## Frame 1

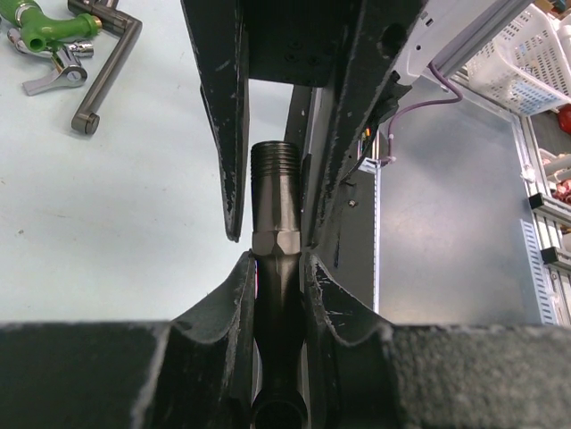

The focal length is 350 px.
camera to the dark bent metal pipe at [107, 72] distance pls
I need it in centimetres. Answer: around 42.1 cm
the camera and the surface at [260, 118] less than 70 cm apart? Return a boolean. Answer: true
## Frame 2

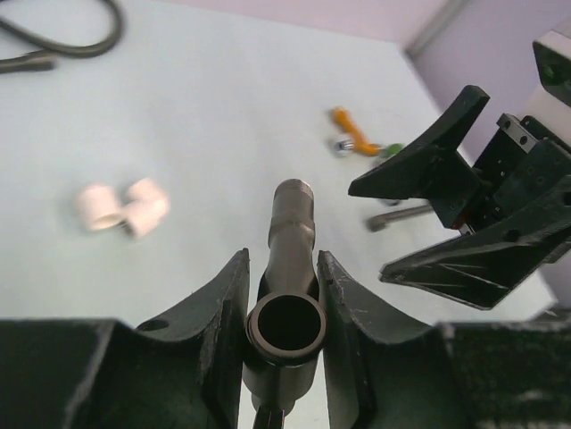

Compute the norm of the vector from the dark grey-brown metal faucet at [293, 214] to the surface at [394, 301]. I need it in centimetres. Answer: around 40.6 cm
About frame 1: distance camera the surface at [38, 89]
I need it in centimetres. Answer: around 39.4 cm
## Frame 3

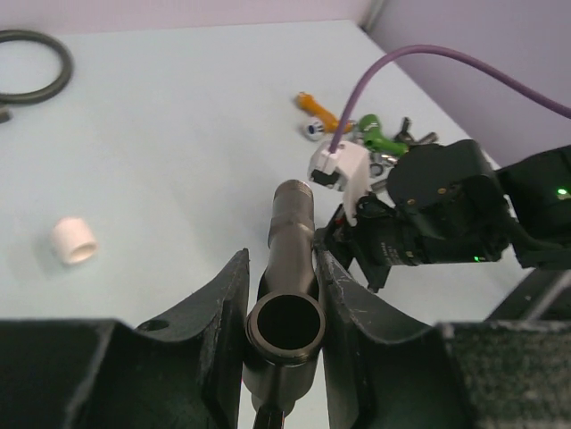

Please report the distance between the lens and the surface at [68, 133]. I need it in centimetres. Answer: around 44.1 cm
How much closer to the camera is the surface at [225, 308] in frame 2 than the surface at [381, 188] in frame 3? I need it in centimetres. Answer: 45.8 cm
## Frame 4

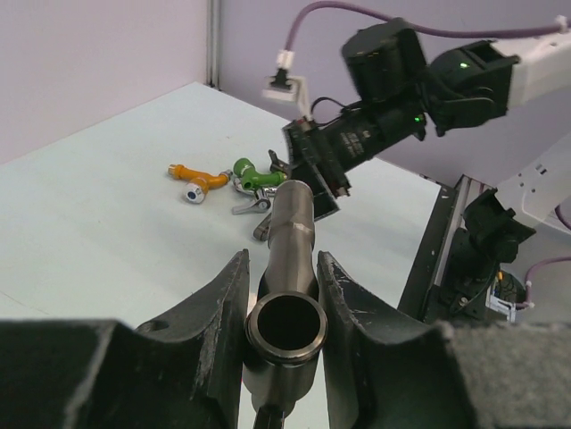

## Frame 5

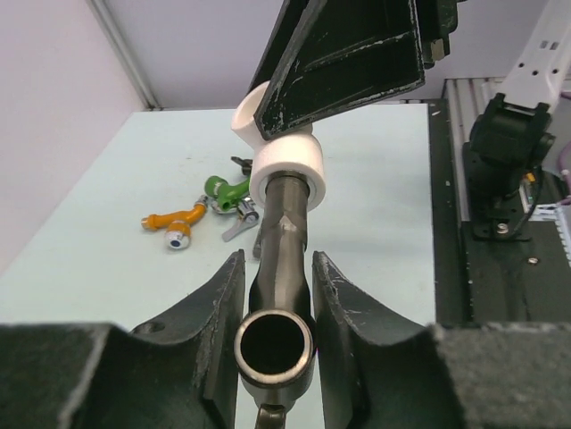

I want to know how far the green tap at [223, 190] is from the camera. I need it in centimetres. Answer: around 58.0 cm
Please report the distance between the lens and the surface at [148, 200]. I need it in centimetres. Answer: around 65.2 cm
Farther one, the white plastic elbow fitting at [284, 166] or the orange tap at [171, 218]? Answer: the orange tap
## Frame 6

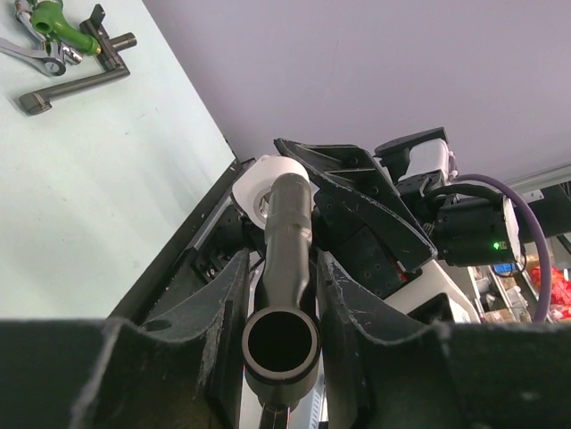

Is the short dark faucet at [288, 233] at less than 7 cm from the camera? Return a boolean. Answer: false
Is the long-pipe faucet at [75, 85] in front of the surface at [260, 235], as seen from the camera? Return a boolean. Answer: true
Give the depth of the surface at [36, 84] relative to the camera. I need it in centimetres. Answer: around 42.1 cm
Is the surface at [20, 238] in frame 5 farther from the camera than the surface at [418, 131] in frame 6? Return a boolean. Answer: false
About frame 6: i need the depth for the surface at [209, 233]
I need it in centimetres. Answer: around 63.2 cm
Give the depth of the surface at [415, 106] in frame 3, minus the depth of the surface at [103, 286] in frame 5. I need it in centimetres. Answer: 21.7 cm
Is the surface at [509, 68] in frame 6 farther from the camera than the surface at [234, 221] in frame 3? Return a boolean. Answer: true
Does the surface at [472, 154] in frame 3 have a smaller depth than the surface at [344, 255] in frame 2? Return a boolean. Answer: true
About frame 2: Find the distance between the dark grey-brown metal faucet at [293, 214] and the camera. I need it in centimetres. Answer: around 14.4 cm
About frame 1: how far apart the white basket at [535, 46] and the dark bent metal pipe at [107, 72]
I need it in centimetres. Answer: around 106.1 cm
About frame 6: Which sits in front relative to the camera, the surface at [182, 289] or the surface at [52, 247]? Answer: the surface at [52, 247]
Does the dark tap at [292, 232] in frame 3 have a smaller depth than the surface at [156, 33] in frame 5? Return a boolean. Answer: true
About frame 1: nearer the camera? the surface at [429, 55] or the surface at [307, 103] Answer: the surface at [429, 55]
